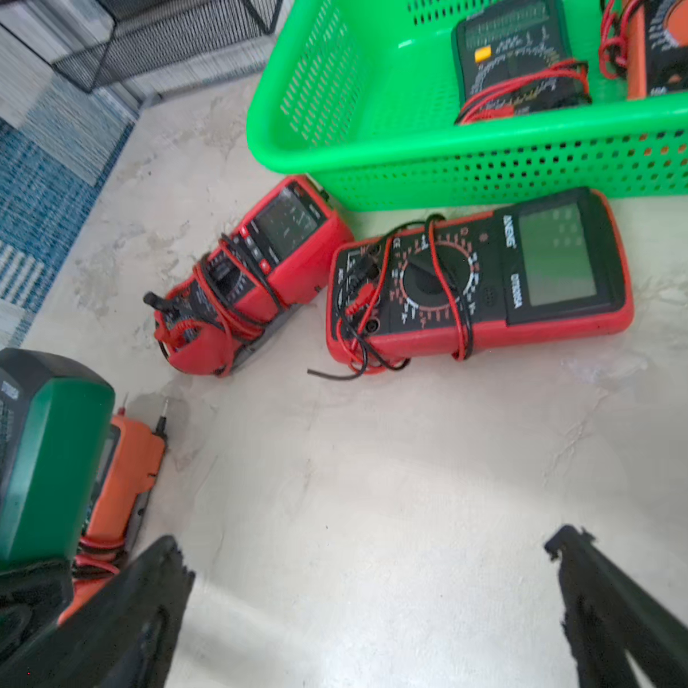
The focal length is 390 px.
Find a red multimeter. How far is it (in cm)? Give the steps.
Location: (262, 273)
Edges: (163, 354), (334, 211)
Apparent size = √((334 - 163)² + (354 - 211)²) = 223 px
Real size ≈ 17.2 cm
Distance from the camera = focal length × real size / apparent size = 390 × 17.2 / 223 = 30.1 cm
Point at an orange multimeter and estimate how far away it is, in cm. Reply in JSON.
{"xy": [132, 452], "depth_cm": 31.4}
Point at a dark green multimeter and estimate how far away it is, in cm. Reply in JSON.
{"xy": [40, 411], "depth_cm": 13.4}
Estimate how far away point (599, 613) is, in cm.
7.8
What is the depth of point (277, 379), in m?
0.32
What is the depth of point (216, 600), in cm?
27.4
